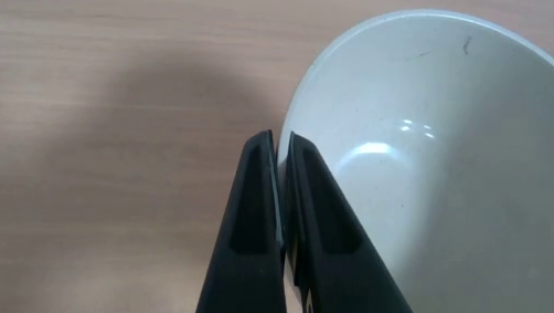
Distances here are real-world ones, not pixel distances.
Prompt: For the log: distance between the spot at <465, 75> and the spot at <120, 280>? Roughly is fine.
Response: 18 cm.

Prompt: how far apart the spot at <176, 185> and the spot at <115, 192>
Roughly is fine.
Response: 3 cm.

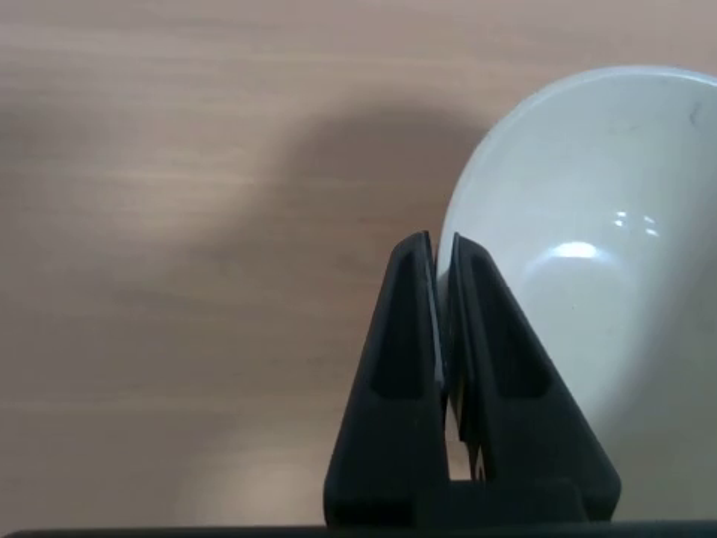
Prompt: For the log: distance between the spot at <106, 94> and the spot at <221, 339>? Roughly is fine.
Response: 10 cm.

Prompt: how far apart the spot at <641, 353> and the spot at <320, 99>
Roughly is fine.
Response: 15 cm.

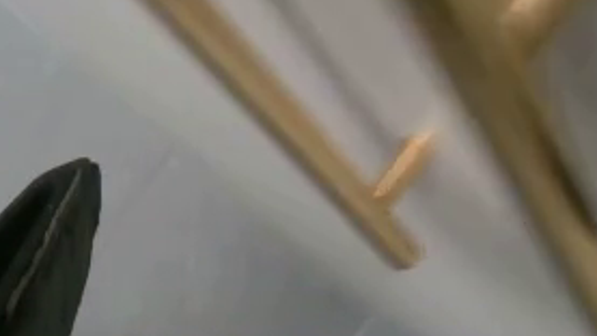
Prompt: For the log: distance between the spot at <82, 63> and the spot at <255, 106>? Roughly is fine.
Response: 40 cm.

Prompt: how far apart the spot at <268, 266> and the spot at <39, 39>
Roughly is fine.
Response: 33 cm.

